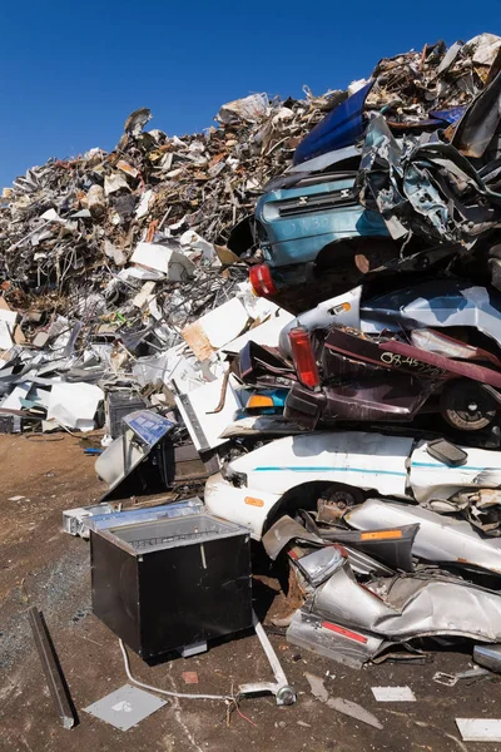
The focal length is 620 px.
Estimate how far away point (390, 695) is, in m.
3.236
